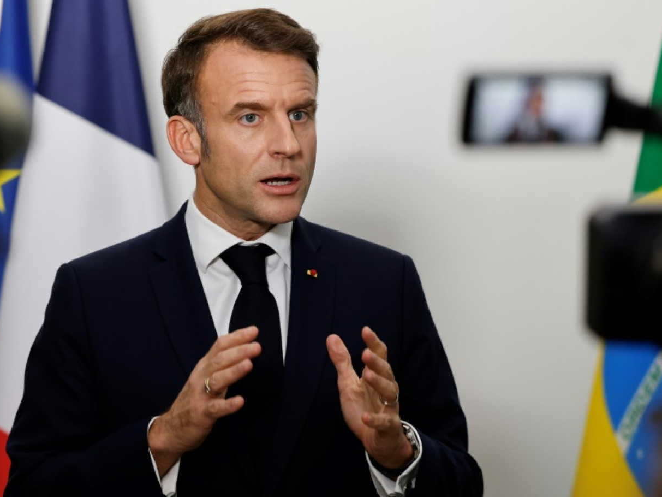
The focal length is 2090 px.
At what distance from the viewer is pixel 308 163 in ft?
13.4

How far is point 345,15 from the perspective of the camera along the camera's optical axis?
5.91 meters

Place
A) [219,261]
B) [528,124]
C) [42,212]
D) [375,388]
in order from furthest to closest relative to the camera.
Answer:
[42,212]
[219,261]
[375,388]
[528,124]

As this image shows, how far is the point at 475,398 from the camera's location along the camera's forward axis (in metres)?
6.02

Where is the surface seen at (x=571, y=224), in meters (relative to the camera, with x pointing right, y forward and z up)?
(0.69, 6.00, 0.07)

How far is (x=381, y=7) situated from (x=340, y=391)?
252 centimetres

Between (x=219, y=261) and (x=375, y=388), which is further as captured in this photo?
(x=219, y=261)

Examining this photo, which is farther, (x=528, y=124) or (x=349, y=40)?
(x=349, y=40)

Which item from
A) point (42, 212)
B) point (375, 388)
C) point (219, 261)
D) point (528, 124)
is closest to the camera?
point (528, 124)

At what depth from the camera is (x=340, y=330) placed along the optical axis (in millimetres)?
4113

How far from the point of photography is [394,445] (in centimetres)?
351

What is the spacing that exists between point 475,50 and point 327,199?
596mm

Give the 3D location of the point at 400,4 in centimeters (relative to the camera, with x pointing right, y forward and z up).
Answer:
(20, 592, 69)

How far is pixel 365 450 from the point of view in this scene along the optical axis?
393cm

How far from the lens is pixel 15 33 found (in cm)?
558

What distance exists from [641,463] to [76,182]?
166cm

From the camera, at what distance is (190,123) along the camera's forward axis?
4.29 m

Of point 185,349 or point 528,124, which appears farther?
point 185,349

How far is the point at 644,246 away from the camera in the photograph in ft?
5.78

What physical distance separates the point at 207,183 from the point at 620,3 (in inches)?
84.9

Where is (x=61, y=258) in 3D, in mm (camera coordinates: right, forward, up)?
(-709, 5507, -25)

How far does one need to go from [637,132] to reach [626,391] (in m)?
3.55

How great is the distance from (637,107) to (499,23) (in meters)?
4.18
